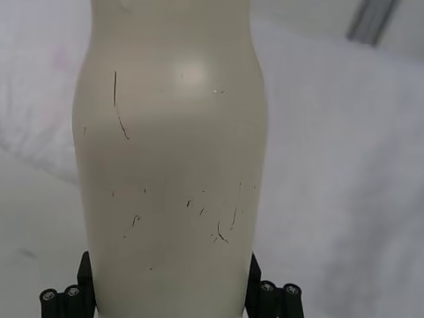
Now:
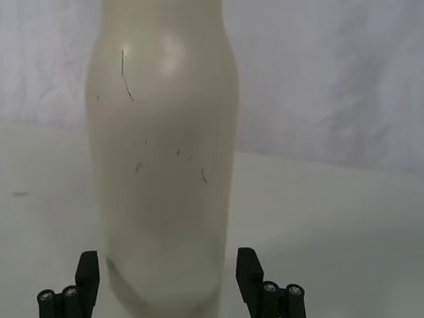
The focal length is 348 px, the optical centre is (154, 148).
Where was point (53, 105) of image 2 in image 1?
[73, 157]
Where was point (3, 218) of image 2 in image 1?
[3, 276]
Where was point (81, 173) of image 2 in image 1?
[86, 245]
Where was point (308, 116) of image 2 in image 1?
[309, 254]
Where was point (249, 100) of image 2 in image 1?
[259, 220]
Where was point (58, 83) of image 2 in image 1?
hidden
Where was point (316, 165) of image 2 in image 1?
[306, 306]
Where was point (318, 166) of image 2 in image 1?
[308, 309]
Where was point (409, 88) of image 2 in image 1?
[408, 261]
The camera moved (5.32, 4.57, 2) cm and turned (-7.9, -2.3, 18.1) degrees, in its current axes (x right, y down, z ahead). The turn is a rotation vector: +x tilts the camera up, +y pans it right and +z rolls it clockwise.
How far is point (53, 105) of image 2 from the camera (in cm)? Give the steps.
In image 1: (73, 157)
Lens distortion: small
With the camera's turn undone = (73, 157) rotated by (7.9, 2.3, -18.1) degrees = (87, 132)
Shift in x = 87 - 53 = 34 px
Pixels from centre = 87 - 154 = -67 px
Depth = (focal length · move right - pixels from centre · move ahead) / shift = (348 · 5.32 - (-67) · 2) / 34 = (1851.36 - (-134)) / 34 = 1985.36 / 34 = 58.4 cm
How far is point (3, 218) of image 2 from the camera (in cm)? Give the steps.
In image 1: (3, 276)
Lens distortion: small
With the camera's turn undone = (3, 276) rotated by (7.9, 2.3, -18.1) degrees = (63, 259)
Shift in x = 63 - 3 = 60 px
Pixels from centre = 63 - 154 = -91 px
Depth = (focal length · move right - pixels from centre · move ahead) / shift = (348 · 5.32 - (-91) · 2) / 60 = (1851.36 - (-182)) / 60 = 2033.36 / 60 = 33.9 cm
